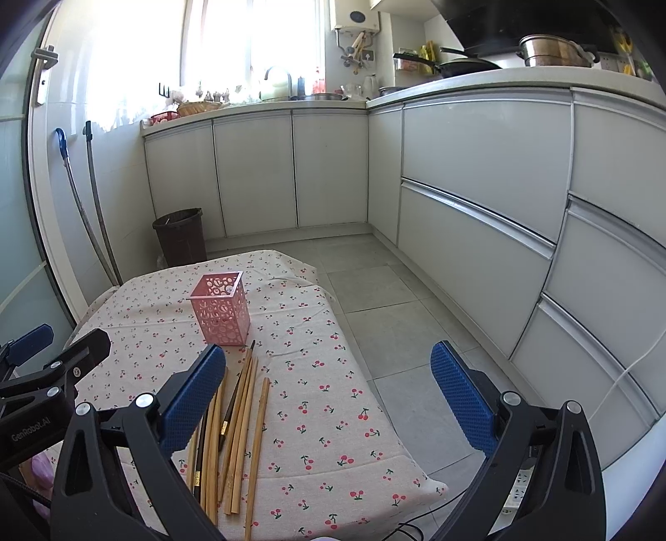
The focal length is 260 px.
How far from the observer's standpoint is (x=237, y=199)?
123.1cm

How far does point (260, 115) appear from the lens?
104.7 cm

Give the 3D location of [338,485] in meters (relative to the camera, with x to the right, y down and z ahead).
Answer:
(0.011, 0.217, 0.200)

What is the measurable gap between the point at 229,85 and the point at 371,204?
4.407ft

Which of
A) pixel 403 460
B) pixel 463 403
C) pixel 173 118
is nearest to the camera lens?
pixel 463 403

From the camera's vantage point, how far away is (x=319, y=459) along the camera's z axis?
0.23 metres

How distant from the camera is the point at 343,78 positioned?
1.43 m

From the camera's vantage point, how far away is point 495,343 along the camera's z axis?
57.6 cm

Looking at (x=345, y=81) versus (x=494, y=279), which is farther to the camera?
(x=345, y=81)

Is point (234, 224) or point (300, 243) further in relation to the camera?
point (300, 243)

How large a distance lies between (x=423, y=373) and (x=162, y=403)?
2.225 feet

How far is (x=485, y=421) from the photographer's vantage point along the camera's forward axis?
0.198ft

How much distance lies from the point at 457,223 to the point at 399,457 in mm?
663

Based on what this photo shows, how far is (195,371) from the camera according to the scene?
3.24 inches

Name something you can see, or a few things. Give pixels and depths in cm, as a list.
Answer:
- grey tiled floor (396, 316): 84.8 cm

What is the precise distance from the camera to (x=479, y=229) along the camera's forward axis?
59.8 centimetres

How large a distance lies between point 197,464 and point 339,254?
113.6 centimetres

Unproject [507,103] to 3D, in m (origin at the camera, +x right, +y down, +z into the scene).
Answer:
(0.409, -0.392, 0.376)
